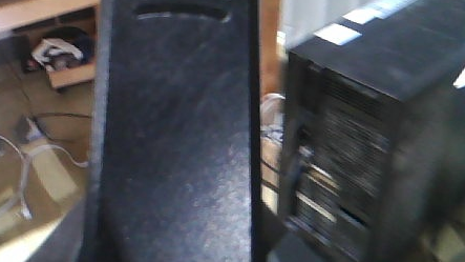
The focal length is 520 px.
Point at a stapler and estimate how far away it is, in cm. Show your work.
Pixel: (175, 79)
Edge pixels: (92, 148), (258, 146)
Size in pixels = sqrt((258 - 92)^2 + (148 - 146)^2) = 166 px
Actual size ≈ 3.2 cm
Depth = focal length * actual size / size in pixels = 520 * 3.2 / 166 = 10.0 cm
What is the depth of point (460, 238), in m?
1.359
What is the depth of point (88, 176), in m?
0.099
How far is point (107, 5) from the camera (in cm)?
11.3
